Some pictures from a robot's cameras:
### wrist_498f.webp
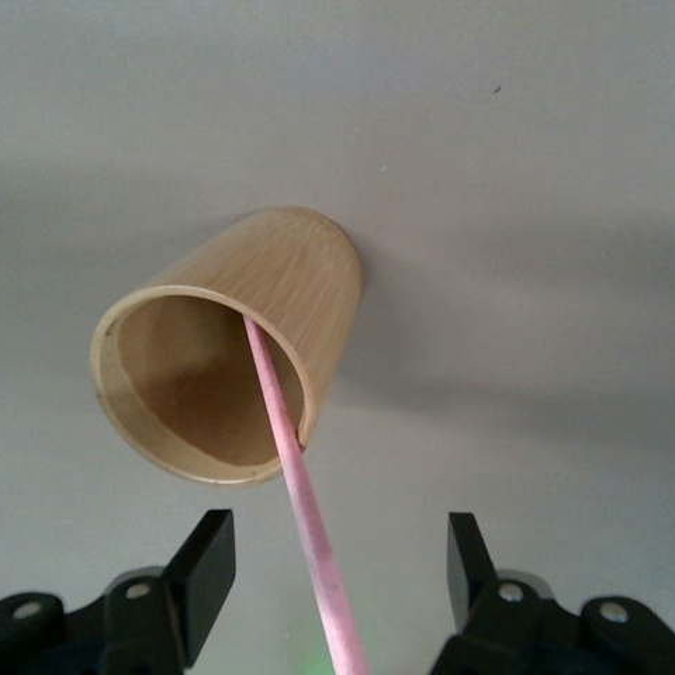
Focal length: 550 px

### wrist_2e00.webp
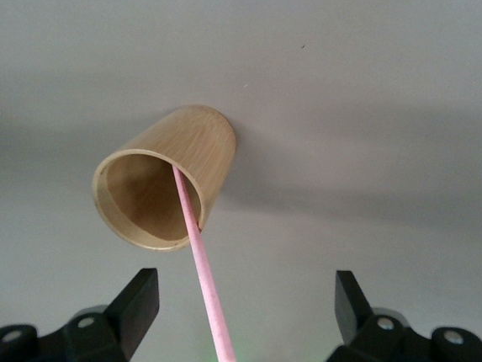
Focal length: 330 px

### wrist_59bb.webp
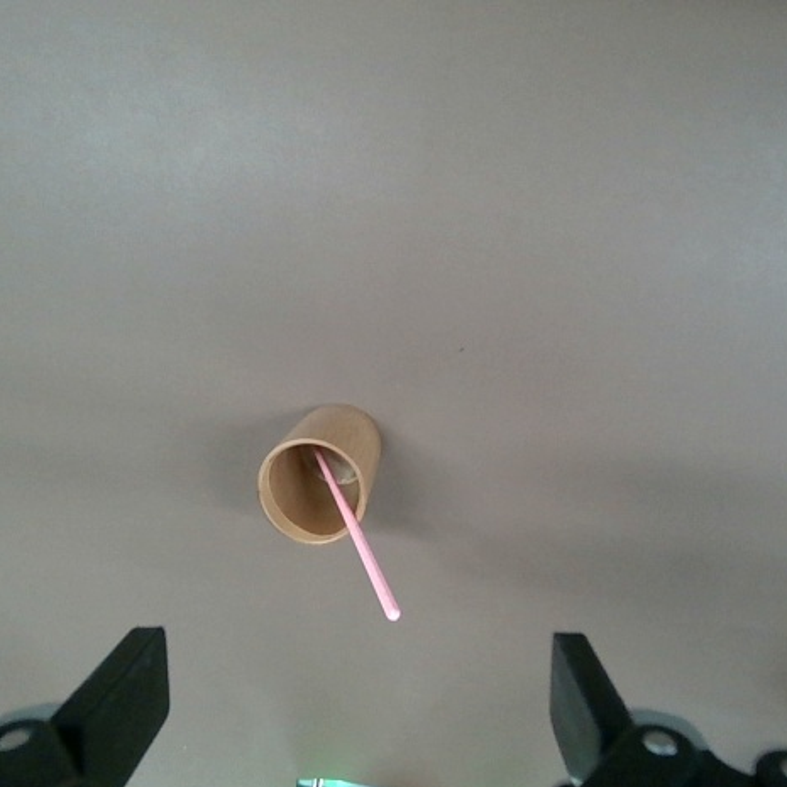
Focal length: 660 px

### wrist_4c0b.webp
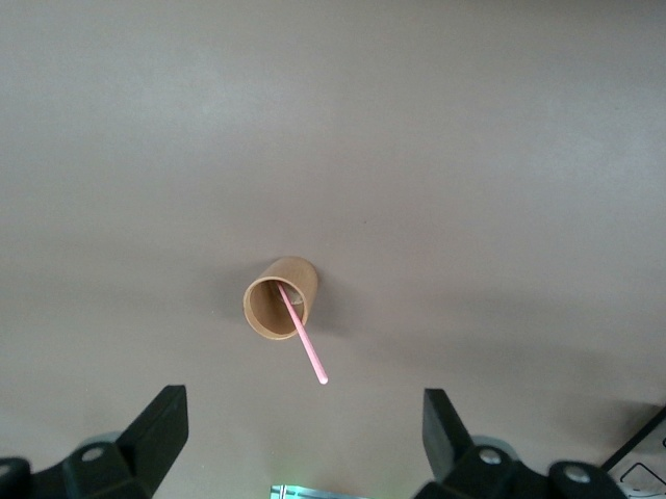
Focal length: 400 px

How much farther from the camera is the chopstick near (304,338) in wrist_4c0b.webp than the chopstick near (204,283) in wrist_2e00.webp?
27.0 cm

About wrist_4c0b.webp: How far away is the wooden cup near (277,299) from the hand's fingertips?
42.6 cm

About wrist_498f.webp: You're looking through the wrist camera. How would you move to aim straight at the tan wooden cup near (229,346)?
left: 6.2 cm; up: 4.4 cm

